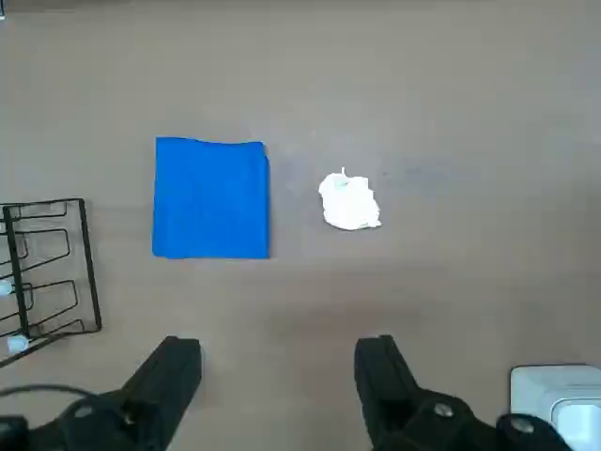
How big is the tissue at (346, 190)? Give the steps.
Real span ≈ 10.1 cm
Endpoints: (342, 167), (355, 229)
Span in pixels = √((355 - 342)² + (229 - 167)²) = 63 px
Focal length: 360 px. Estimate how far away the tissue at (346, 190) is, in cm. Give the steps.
Distance = focal length · real span / span in pixels = 360 · 10.1 / 63 = 57.7 cm
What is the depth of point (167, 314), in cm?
60.7
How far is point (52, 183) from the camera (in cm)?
59.2
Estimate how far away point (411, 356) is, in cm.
60.6
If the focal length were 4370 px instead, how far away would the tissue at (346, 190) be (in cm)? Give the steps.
Distance = focal length · real span / span in pixels = 4370 · 10.1 / 63 = 700.6 cm
